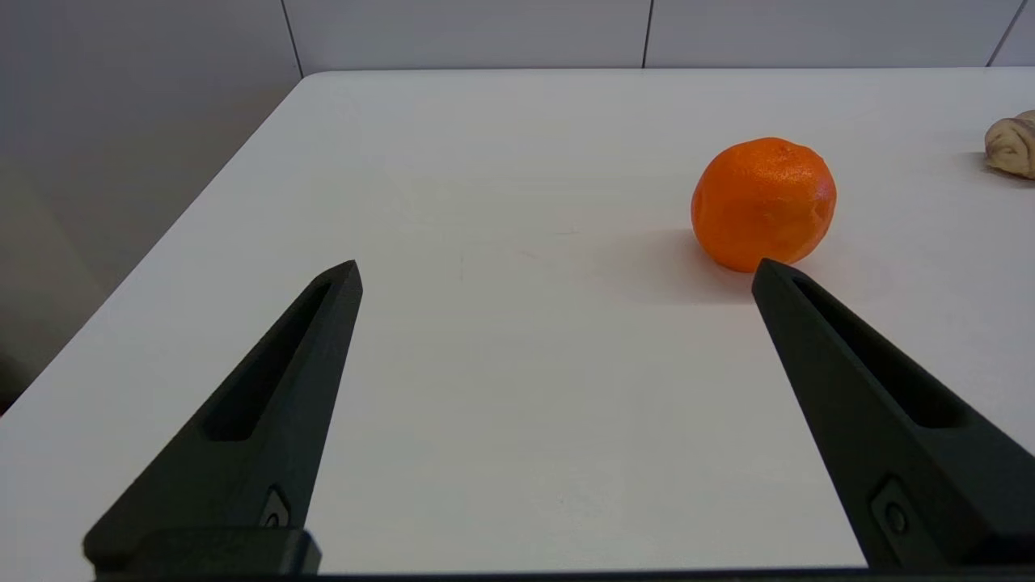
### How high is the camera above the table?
The camera is at 0.201 meters.

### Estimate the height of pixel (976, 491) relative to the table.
It's 0.140 meters up.

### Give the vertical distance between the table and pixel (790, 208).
It's 0.056 meters up.

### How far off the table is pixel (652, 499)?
Its height is 0.000 meters.

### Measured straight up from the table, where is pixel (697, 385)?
It's 0.000 meters up.

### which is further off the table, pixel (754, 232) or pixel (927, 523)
Pixel (927, 523) is higher.

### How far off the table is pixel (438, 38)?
It's 0.034 meters up.

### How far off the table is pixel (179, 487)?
Its height is 0.141 meters.

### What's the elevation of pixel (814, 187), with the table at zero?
Its height is 0.065 meters.

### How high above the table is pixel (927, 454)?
Its height is 0.139 meters.

